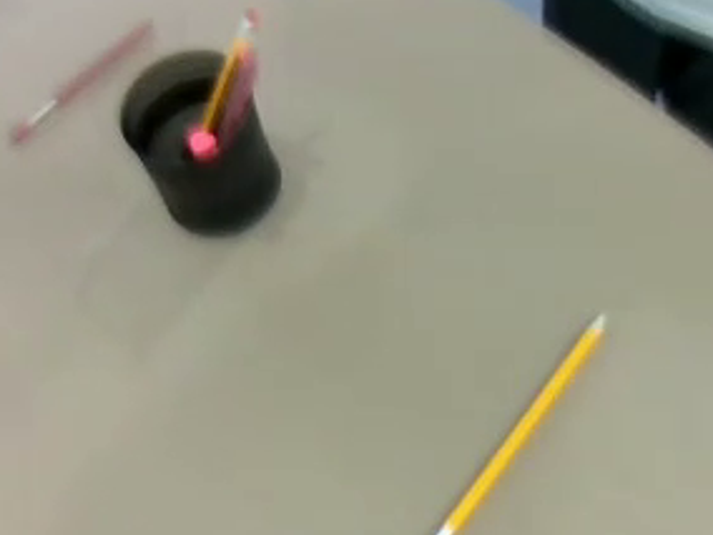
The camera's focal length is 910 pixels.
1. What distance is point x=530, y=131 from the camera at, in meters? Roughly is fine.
About 0.62 meters
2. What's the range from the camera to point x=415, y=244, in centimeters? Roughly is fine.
About 59 centimeters
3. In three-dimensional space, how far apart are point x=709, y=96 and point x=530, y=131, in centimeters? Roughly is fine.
About 33 centimeters
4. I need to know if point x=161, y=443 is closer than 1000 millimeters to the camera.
Yes
